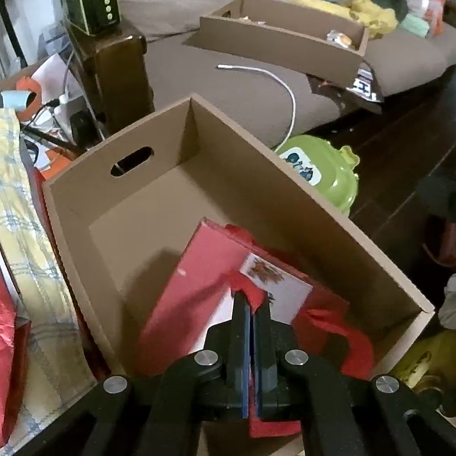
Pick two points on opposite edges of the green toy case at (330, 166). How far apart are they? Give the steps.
Real span ≈ 17.5 cm
Edge pixels: (294, 135), (358, 190)
Span in the image = sqrt((358 - 294)^2 + (190 - 135)^2) = 84 px
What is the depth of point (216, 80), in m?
0.530
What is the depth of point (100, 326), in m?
0.212
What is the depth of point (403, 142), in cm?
110.5
